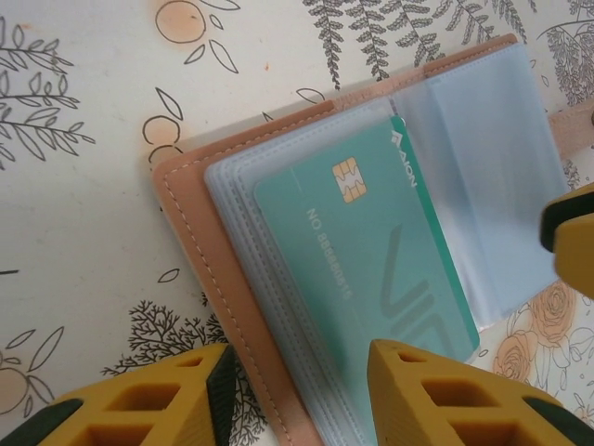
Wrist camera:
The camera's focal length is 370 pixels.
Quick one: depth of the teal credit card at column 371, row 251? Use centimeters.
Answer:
10.6 centimeters
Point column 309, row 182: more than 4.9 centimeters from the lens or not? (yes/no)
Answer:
yes
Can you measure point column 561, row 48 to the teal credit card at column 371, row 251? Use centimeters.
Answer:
16.2 centimeters
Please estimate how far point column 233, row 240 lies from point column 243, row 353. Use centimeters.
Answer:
3.1 centimeters
